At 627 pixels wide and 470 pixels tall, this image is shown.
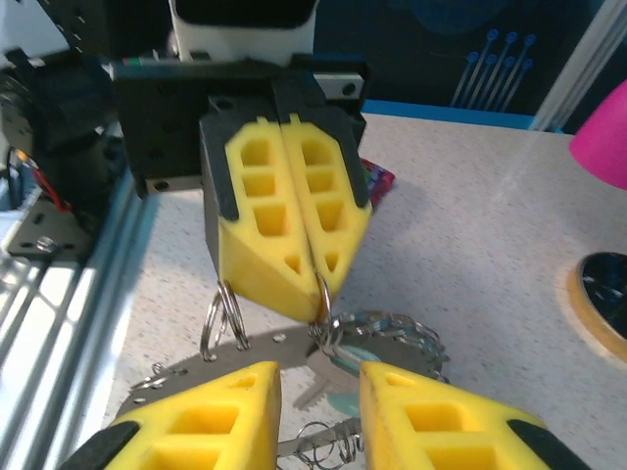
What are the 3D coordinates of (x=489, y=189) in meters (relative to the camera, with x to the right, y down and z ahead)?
(0.250, -0.071, 0.548)

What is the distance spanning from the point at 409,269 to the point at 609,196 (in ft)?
1.338

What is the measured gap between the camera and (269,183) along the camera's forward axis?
123 millimetres

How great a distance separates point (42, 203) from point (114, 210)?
0.066 meters

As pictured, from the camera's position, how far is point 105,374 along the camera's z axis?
11.53 inches

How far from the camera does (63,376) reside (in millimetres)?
287

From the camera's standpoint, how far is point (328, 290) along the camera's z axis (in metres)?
0.114

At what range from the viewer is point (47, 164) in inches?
13.42

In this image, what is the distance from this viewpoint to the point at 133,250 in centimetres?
38.1

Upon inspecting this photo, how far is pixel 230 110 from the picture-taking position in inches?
5.02

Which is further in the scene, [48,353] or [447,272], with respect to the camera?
[447,272]

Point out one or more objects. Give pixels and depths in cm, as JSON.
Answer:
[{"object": "teal-headed key", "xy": [360, 352], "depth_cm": 12.2}]

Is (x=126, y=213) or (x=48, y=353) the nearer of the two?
(x=48, y=353)

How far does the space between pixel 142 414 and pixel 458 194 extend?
0.523 m

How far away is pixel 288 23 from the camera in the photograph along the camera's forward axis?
0.138m

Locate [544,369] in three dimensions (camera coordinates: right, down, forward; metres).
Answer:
(0.213, 0.121, 0.352)

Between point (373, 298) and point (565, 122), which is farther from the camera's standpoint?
point (565, 122)
